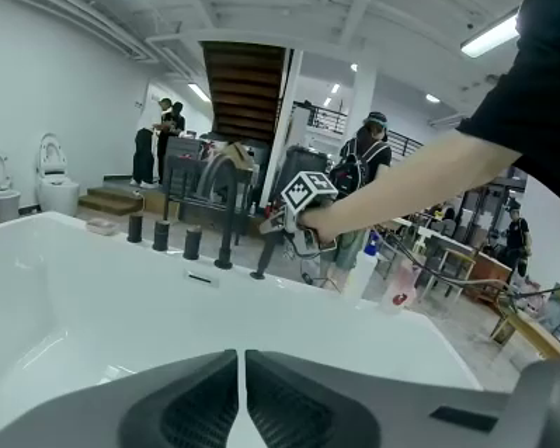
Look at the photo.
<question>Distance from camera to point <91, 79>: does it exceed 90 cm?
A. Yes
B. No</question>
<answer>A.</answer>
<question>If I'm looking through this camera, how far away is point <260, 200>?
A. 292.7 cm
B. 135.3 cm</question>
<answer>A.</answer>
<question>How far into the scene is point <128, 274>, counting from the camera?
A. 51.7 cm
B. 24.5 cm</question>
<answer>A.</answer>
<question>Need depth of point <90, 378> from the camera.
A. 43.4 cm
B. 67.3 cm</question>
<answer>A.</answer>
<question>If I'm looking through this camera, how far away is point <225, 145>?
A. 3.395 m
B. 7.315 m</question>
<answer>A.</answer>
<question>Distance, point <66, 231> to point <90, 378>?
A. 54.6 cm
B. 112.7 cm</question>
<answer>A.</answer>
